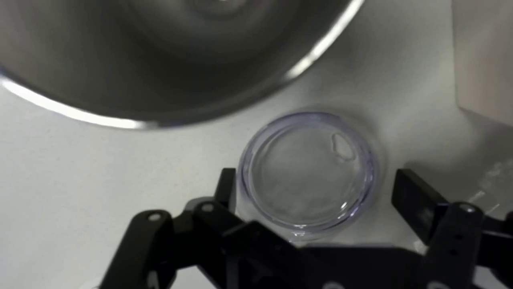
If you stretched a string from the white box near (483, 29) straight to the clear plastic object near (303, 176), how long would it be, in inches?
4.3
